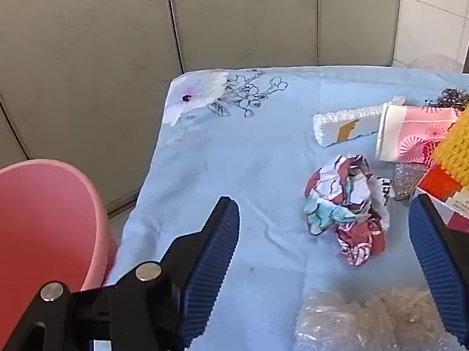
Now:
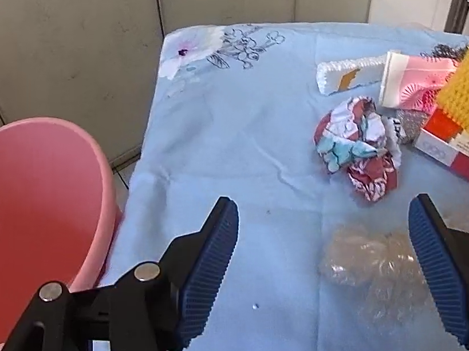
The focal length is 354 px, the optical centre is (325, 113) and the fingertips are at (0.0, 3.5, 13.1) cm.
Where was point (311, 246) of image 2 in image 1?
[290, 307]
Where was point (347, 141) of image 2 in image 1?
[330, 204]
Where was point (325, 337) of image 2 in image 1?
out of view
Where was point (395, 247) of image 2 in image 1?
[364, 319]
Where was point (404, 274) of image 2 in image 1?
[372, 348]
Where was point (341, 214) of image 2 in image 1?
[325, 276]
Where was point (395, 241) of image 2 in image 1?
[365, 314]
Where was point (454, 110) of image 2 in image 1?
[452, 166]
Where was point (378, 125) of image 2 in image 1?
[363, 187]
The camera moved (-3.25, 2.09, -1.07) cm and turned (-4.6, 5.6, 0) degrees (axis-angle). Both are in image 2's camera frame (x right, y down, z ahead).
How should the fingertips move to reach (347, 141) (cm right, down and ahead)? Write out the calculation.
Match in image 1: (330, 204)
Lens distortion: small
With the camera's turn undone = (330, 204) rotated by (4.6, -5.6, 0) degrees = (296, 174)
Parallax in x = 296 - 347 = -51 px
Pixels from centre = 296 - 325 = -29 px
Depth = (focal length × move right - pixels from centre × move ahead) / parallax = (354 × (-3.25) - (-29) × (-1.07)) / (-51) = (-1150.5 - 31.03) / (-51) = -1181.53 / (-51) = 23.2 cm
Right of the camera = (x - centre x) × depth / focal length = (347 - 325) × 23.2 / 354 = 1.4 cm
Down from the camera = (y - centre y) × depth / focal length = (141 - 113) × 23.2 / 354 = 1.8 cm
From the fingertips = (right, down, depth) - fingertips = (1.4, 1.8, 23.2) - (0.0, 3.5, 13.1) = (1.4, -1.7, 10.1) cm
Between the fingers? no
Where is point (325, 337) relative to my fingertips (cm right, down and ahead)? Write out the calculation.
Match in image 1: out of view, so can't triangulate
Estimated depth ≈ 16.7 cm
Right of the camera ≈ 0.0 cm
Down from the camera ≈ 12.4 cm
From the fingertips = (right, down, depth) - fingertips = (0.0, 12.4, 16.7) - (0.0, 3.5, 13.1) = (0.0, 8.9, 3.6) cm
Between the fingers? no
